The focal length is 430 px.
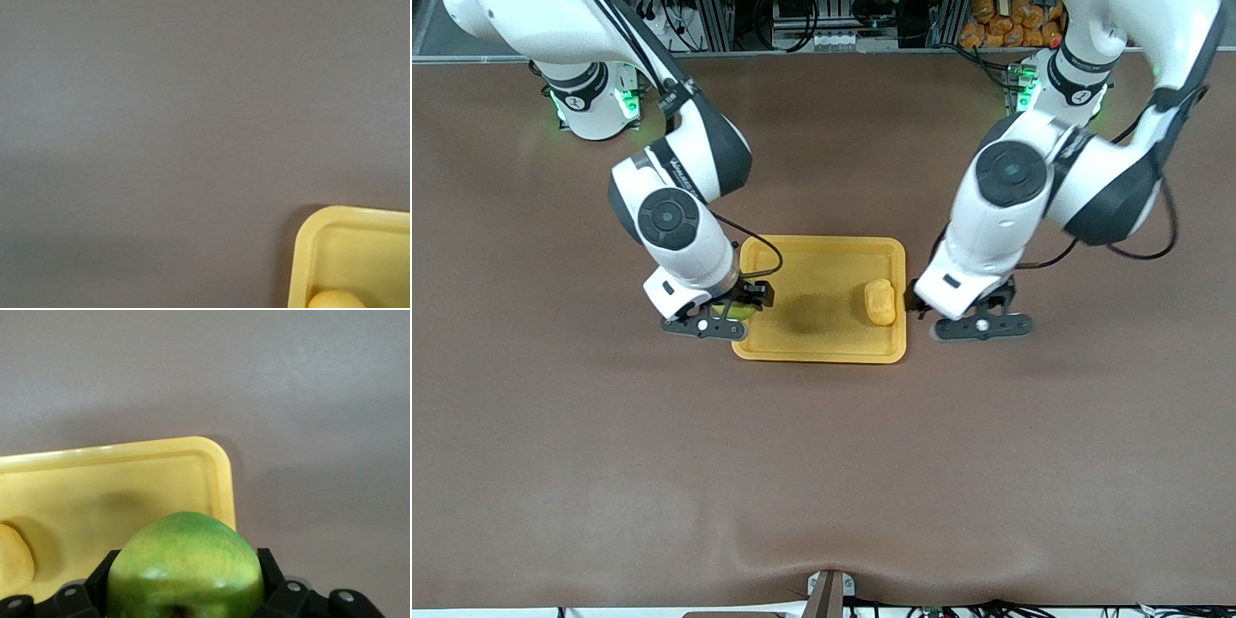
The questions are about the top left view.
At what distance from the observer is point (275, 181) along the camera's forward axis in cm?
38.4

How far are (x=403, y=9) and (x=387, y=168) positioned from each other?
13.7cm

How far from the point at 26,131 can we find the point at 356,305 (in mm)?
334

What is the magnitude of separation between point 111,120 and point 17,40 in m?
0.109

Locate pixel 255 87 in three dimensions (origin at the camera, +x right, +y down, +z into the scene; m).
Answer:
(0.046, -0.058, 0.384)

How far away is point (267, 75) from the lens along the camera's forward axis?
38.2cm

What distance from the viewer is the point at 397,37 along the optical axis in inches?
14.41

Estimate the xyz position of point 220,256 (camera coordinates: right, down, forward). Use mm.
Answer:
(14, 95, 393)

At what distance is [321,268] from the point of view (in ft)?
1.257

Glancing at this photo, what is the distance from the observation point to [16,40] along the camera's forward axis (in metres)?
0.412

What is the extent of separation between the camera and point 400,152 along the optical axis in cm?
36.8

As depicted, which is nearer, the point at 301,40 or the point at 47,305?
the point at 301,40

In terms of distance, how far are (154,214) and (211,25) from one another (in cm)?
17.6

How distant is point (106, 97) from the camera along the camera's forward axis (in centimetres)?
40.3

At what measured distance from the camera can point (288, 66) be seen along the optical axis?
14.95 inches

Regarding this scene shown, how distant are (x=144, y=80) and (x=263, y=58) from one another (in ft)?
0.354

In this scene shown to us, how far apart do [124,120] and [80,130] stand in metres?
0.041

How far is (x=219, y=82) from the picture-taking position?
1.274ft

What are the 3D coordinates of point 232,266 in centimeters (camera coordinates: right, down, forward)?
(2.6, 10.4, 39.2)
